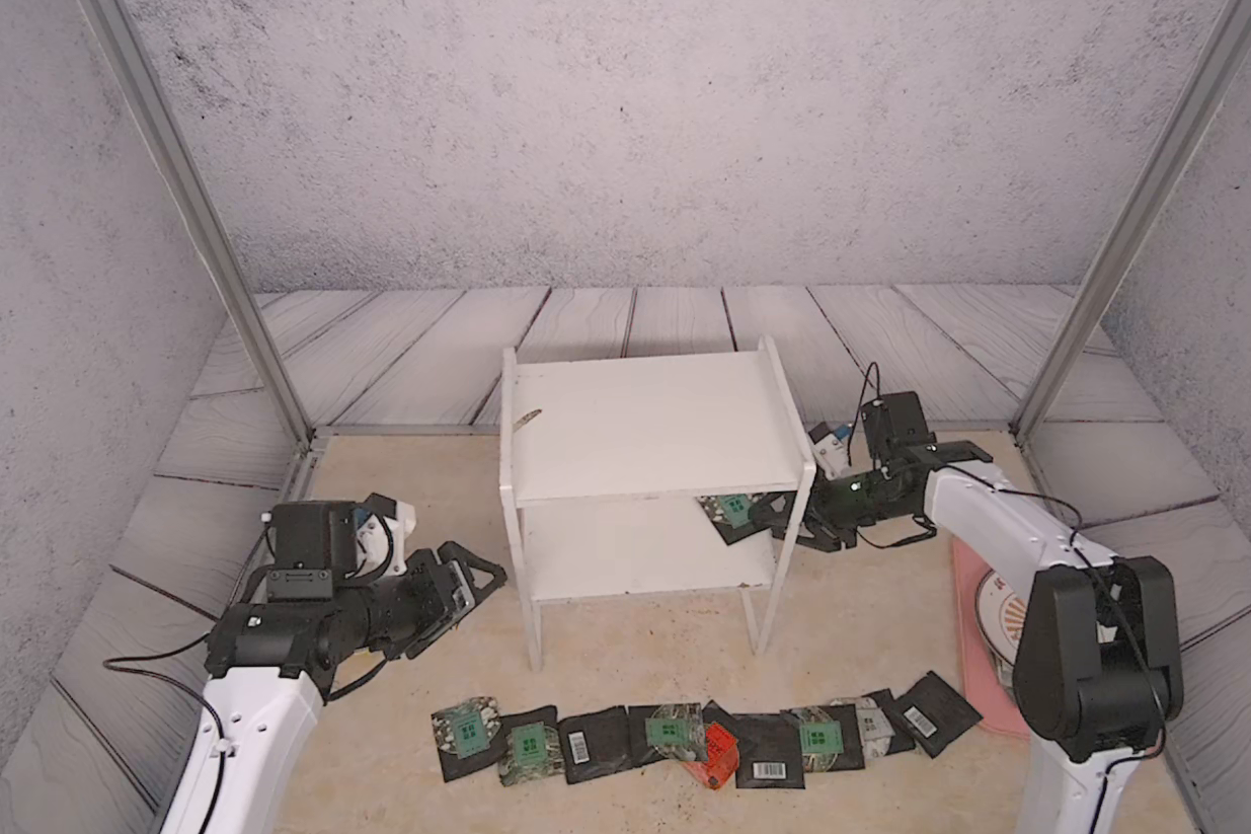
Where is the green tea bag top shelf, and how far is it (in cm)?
(679, 731), 90.6 cm
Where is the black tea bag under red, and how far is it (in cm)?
(772, 755), 88.3 cm
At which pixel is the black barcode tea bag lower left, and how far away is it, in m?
(594, 743), 0.898 m
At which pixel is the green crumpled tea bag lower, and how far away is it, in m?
(531, 750), 0.891 m
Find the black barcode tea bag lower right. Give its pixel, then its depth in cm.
(935, 715), 90.7 cm
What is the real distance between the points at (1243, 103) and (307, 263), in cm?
113.7
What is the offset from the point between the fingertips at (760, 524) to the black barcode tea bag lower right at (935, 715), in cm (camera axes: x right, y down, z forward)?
20.3, 22.5, -2.9
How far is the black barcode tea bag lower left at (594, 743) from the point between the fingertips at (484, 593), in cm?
25.7
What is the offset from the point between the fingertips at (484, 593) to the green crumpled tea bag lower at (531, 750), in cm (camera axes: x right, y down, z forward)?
3.2, 20.1, 12.4
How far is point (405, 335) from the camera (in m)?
1.145
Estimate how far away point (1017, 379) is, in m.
1.217
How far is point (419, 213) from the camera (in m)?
1.002
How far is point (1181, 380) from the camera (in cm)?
93.5
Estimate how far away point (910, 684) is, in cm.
94.6
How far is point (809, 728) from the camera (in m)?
0.903
